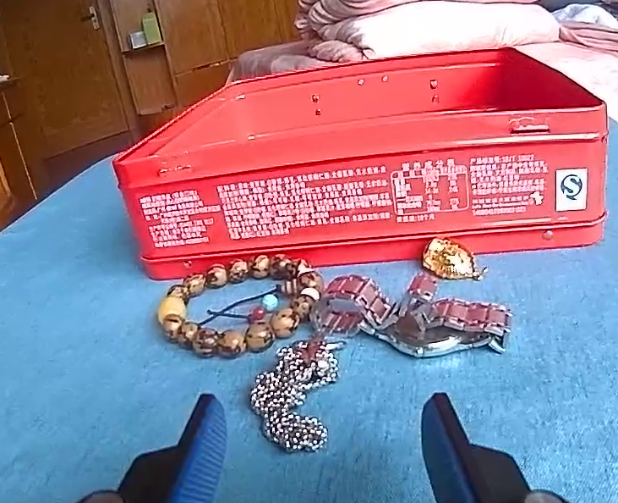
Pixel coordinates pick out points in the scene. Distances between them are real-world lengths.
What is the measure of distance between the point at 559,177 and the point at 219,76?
3427mm

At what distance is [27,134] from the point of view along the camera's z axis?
2272 millimetres

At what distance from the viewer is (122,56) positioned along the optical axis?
3.358 metres

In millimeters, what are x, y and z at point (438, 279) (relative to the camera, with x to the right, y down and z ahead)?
(57, 12, 225)

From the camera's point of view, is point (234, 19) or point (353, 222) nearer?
point (353, 222)

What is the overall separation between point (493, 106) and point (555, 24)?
1.156 meters

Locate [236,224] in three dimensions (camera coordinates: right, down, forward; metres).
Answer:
(-0.035, -0.013, 0.251)

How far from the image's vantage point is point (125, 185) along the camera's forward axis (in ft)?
0.825

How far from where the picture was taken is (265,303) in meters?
0.222

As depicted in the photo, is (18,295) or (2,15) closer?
(18,295)

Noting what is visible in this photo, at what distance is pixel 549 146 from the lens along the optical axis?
0.682 feet

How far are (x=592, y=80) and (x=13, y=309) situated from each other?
1.271m

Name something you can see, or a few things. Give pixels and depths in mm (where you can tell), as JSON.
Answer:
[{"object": "red-banded watch", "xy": [417, 320], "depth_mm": 184}, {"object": "wooden bead bracelet", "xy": [239, 312]}, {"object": "open red tin", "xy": [366, 185], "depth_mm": 231}, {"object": "gold pendant", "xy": [451, 261], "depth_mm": 225}, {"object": "silver chain", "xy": [294, 405]}]

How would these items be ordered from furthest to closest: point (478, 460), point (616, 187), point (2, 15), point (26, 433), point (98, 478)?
1. point (2, 15)
2. point (616, 187)
3. point (26, 433)
4. point (98, 478)
5. point (478, 460)

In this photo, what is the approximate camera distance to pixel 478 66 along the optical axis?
39.8cm

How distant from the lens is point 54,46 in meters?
3.355

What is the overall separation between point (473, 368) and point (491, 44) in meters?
1.261

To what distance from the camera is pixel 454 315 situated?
0.181 m
